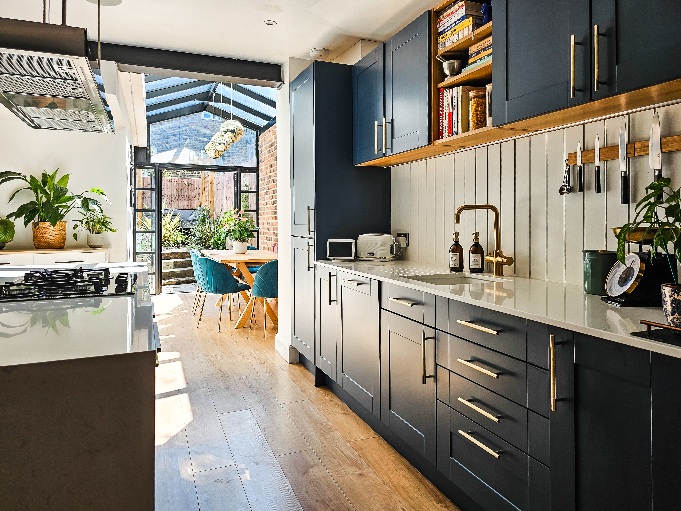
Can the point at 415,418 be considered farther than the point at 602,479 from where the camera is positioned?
Yes

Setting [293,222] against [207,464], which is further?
[293,222]

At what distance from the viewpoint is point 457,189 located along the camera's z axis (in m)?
2.78

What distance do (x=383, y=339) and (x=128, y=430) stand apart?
60.4 inches

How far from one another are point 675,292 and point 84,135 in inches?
211

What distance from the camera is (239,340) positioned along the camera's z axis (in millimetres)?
4582

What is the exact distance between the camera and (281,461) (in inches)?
89.0

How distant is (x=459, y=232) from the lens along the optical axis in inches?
110

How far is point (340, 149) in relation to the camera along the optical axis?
11.1ft

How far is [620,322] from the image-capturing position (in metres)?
1.27

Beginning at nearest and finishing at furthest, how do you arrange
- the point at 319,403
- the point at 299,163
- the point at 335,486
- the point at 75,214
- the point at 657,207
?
1. the point at 657,207
2. the point at 335,486
3. the point at 319,403
4. the point at 299,163
5. the point at 75,214

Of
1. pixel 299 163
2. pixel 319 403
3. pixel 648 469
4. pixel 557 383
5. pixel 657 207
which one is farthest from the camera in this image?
pixel 299 163

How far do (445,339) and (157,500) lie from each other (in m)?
1.35

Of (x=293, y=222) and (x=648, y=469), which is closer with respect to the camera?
(x=648, y=469)

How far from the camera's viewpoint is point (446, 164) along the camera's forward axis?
2869mm

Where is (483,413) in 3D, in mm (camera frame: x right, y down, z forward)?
(498, 550, 1653)

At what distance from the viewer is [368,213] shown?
3.48 metres

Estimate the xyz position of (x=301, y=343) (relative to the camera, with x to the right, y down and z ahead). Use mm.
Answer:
(-301, 674, 3627)

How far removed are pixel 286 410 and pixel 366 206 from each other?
59.8 inches

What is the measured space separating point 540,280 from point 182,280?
682 centimetres

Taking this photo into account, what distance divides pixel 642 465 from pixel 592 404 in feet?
0.57

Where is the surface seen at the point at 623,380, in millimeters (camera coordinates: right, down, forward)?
(699, 309, 1176)

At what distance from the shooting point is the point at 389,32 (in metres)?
3.23
